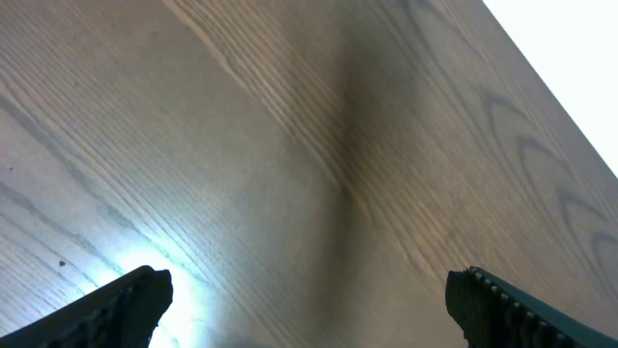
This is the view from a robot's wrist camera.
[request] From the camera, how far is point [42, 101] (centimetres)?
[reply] about 31.8 cm
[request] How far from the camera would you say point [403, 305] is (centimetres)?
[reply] about 40.7 cm
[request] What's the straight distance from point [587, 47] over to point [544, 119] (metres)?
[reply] about 0.108 m
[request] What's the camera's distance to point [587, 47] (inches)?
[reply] about 16.0 in
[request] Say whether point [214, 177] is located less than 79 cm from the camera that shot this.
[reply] yes
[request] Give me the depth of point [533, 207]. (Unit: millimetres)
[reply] about 465 mm
